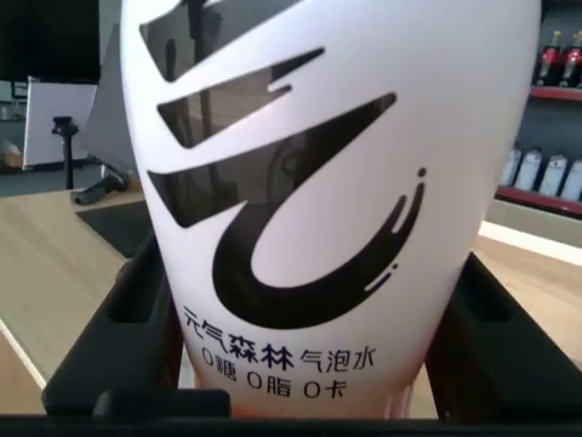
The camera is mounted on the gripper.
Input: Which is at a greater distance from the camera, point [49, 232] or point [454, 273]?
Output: point [49, 232]
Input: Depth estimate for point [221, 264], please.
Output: roughly 2.5 in
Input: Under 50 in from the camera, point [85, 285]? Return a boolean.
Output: true
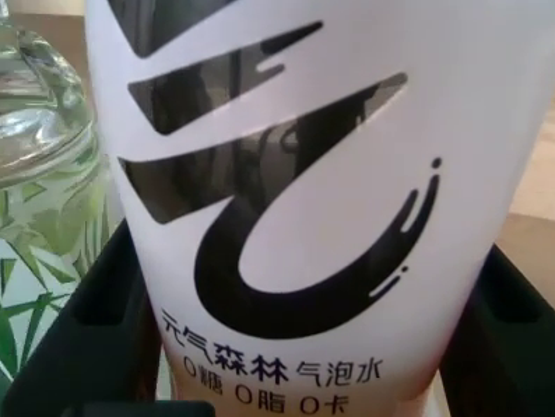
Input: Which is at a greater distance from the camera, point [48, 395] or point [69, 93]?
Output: point [69, 93]
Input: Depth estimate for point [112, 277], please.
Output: roughly 3.5 in
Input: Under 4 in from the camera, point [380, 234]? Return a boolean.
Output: true
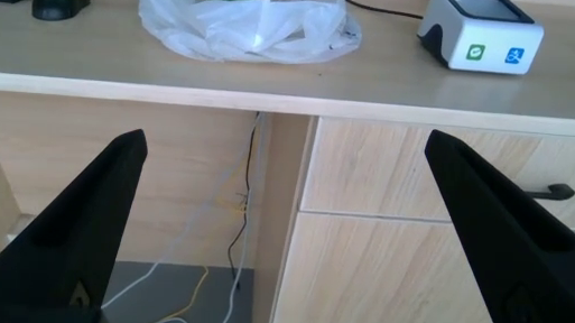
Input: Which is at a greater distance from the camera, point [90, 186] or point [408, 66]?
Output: point [408, 66]
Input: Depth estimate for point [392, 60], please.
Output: roughly 16.6 in
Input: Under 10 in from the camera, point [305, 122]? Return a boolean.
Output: false
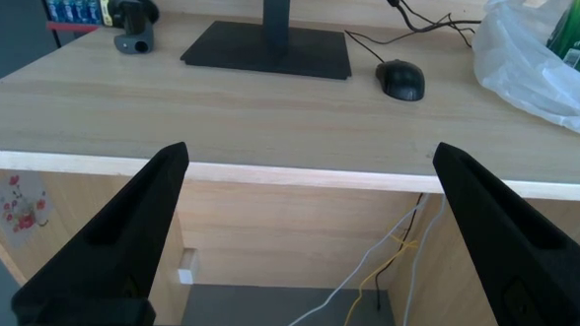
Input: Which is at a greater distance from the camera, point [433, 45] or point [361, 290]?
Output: point [361, 290]
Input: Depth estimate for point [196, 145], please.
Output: roughly 10.7 in
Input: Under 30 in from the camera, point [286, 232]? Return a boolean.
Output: false
